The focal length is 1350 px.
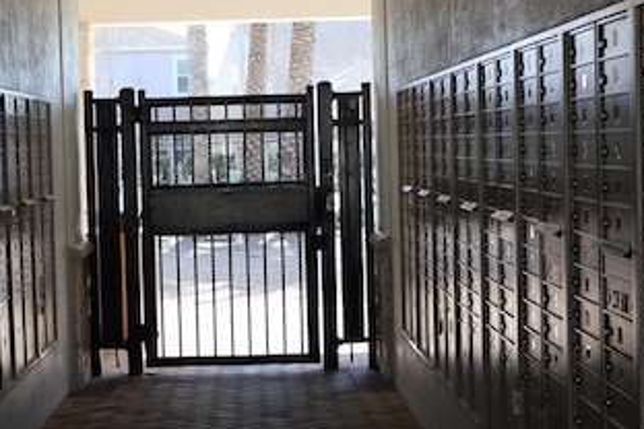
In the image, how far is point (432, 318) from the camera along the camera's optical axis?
6388mm

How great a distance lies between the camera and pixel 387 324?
8590 millimetres

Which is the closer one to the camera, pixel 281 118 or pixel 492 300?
pixel 492 300

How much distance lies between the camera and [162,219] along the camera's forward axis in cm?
879

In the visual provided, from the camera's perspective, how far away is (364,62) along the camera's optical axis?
3258cm

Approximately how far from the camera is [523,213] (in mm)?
4144

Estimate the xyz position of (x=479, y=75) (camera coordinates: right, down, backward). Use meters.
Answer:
(0.56, -0.49, -4.82)

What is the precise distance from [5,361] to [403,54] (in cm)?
269

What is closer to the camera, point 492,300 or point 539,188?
point 539,188

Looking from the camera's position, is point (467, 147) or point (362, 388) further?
point (362, 388)

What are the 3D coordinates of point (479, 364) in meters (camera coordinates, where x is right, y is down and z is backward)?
(0.59, 0.56, -5.09)

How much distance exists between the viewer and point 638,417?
3010 millimetres

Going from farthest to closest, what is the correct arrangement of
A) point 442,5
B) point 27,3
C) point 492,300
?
1. point 27,3
2. point 442,5
3. point 492,300

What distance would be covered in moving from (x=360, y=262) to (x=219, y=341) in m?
2.10

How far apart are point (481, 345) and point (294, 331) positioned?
6.03 metres

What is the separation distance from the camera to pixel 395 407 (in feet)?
25.2

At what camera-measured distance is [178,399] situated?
26.5 feet

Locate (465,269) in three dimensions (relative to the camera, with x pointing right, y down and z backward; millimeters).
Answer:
(556, 212, -5304)

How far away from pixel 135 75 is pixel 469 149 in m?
27.6

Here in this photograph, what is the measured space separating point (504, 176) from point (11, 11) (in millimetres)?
3153

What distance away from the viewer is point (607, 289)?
3224 mm

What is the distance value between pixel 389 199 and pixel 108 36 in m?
24.2

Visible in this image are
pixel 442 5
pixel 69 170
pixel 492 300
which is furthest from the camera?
pixel 69 170
